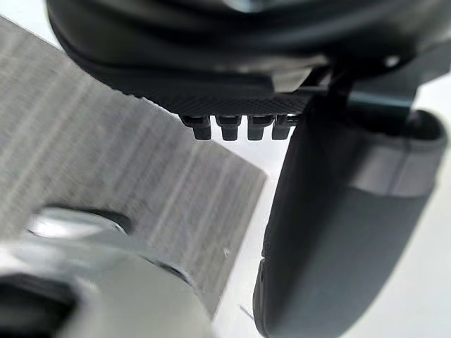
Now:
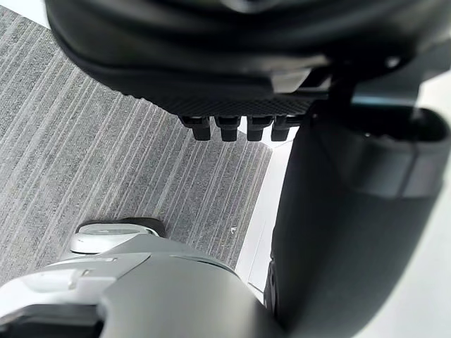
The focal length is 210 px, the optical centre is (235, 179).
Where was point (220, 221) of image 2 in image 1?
[214, 244]
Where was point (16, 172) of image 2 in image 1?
[13, 196]
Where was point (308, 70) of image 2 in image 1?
on the gripper
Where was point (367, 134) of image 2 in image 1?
on the gripper
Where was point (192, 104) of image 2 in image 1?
on the gripper
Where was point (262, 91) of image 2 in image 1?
on the gripper
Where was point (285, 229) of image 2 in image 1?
on the gripper
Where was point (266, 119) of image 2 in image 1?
on the gripper
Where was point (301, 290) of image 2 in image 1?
on the gripper
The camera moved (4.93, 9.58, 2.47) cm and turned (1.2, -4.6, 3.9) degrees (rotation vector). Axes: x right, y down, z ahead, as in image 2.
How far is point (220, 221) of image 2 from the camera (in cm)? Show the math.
Match in image 1: (214, 244)
Lens distortion: small
With the camera's turn undone = (214, 244) rotated by (-1.2, 4.6, -3.9) degrees = (235, 249)
Disparity in y = 249 - 221 = 28 px
Pixels from centre = 249 - 179 = 70 px
Depth = (focal length × move down - pixels from centre × move ahead) / disparity = (210 × 9.58 - 70 × 2.47) / 28 = (2011.8 - 172.9) / 28 = 1838.9 / 28 = 65.7 cm
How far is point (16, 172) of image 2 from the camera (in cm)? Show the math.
Match in image 1: (13, 196)
Lens distortion: small
With the camera's turn undone = (13, 196) rotated by (-1.2, 4.6, -3.9) degrees = (47, 212)
Disparity in y = 212 - 172 = 40 px
Pixels from centre = 212 - 179 = 33 px
Depth = (focal length × move down - pixels from centre × move ahead) / disparity = (210 × 9.58 - 33 × 2.47) / 40 = (2011.8 - 81.51) / 40 = 1930.29 / 40 = 48.3 cm
